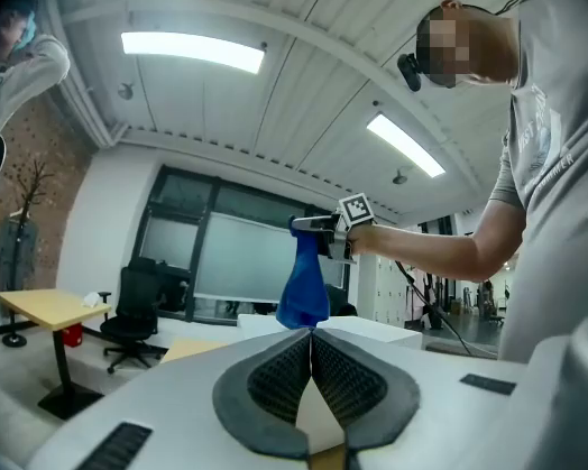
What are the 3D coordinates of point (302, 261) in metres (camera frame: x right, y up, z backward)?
(0.020, -0.066, -0.412)

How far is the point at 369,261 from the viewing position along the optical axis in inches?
107.57

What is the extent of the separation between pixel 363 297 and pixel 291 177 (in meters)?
2.391

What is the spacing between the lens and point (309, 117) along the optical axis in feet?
5.818

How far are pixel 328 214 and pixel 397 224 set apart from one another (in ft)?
5.983

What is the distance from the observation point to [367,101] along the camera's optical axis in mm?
1430

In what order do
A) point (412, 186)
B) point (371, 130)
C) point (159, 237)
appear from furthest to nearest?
point (412, 186) → point (159, 237) → point (371, 130)

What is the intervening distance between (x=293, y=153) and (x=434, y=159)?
73.26 inches

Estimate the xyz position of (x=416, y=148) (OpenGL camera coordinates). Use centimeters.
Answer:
(124.9, 92.8, -141.5)

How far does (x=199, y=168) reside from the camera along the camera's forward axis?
2.489 metres

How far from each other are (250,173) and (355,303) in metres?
2.858

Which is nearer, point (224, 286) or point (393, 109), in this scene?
point (393, 109)

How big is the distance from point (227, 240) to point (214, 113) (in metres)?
1.791

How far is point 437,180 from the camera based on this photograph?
222.5 cm

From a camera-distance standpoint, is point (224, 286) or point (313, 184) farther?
point (313, 184)

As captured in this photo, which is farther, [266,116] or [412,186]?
[412,186]

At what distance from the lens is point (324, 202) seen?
3.144 m

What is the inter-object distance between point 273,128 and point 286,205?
146.2cm

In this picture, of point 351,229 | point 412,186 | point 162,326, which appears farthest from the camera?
point 412,186

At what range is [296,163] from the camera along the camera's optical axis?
2626 mm

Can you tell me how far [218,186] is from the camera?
108.20 inches

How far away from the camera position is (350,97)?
1.432 meters

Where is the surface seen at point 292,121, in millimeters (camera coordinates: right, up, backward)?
(-40, 1374, -1870)
